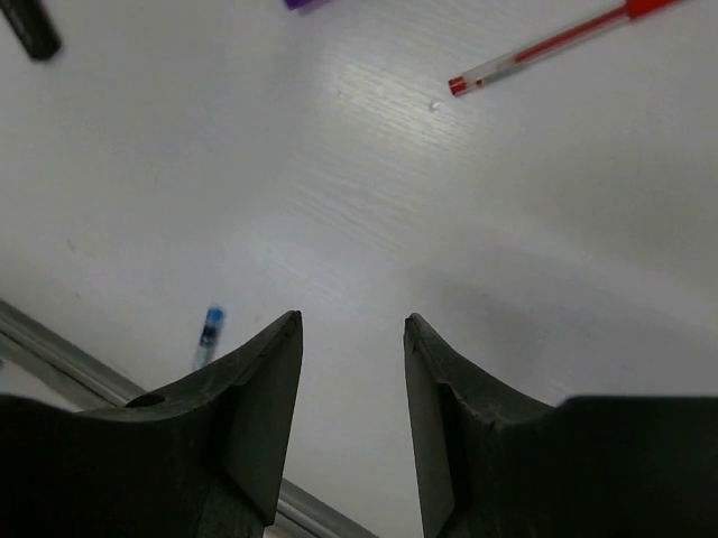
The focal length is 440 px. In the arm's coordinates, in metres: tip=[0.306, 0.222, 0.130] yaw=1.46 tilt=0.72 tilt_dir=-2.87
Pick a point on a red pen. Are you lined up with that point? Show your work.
Red pen: pixel (550, 45)
Spot straight below the gripper: (421, 259)
Offset right in the image ≈ 0.060 m
Offset up in the image ≈ 0.110 m
Image right, in the arm's axes = (cos(yaw), sin(yaw)) = (cos(1.46), sin(1.46)) = (0.111, 0.994)
Image up, in the arm's axes = (-sin(yaw), cos(yaw)) = (-0.994, 0.111)
Move = offset right × image right + offset up × image up = 0.060 × (0.111, 0.994) + 0.110 × (-0.994, 0.111) = (-0.103, 0.072) m
Target = tip + move = (0.306, 0.222) + (-0.103, 0.072) = (0.203, 0.294) m
Length of the move = √((-0.103)² + 0.072²) = 0.126 m
Lined up (within 0.02 m)? 0.126 ≥ 0.02, so no
